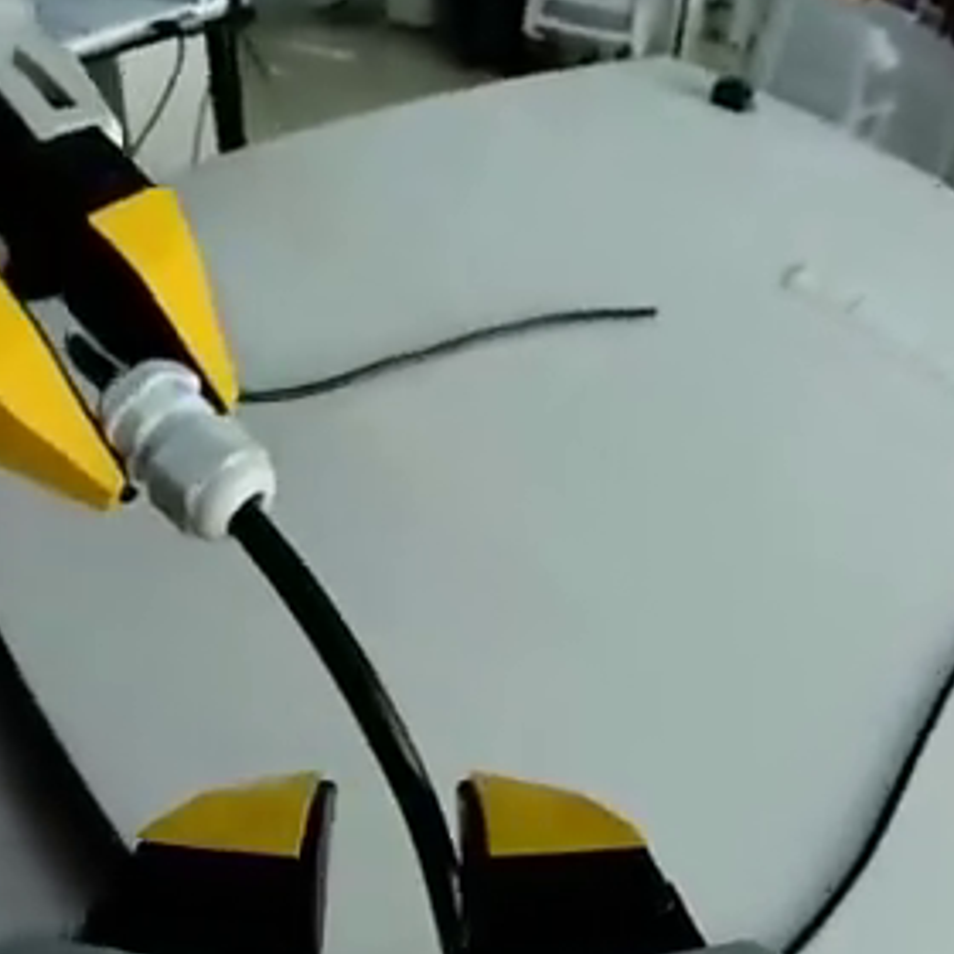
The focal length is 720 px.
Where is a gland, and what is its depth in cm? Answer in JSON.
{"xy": [185, 441], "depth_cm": 10.9}
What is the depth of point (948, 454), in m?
0.364
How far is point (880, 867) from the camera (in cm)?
19.6
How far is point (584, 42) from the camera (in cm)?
239.2
